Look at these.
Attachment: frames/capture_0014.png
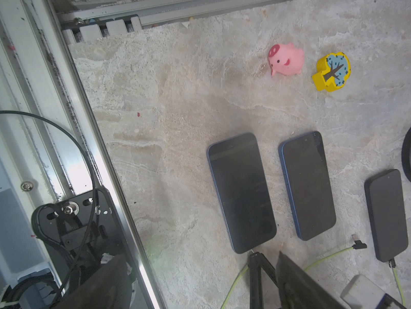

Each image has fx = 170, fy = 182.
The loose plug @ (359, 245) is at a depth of 27 centimeters.
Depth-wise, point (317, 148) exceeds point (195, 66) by 4 centimeters.
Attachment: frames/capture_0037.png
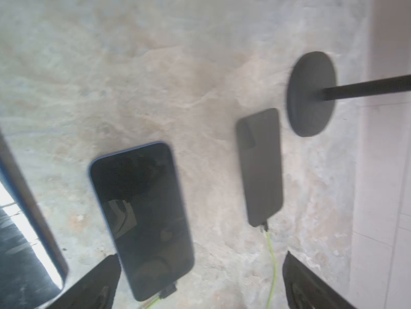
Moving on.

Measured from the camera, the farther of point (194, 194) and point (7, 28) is point (194, 194).
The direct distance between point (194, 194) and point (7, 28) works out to 17 centimeters.
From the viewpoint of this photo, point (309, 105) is 25 centimeters away.
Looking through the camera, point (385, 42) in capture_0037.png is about 35 centimeters away.
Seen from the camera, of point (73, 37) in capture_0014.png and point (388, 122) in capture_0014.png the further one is point (388, 122) in capture_0014.png.
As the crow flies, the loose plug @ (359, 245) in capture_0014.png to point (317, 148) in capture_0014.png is 17 centimeters.
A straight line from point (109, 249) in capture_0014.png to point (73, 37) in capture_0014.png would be 21 centimeters long.
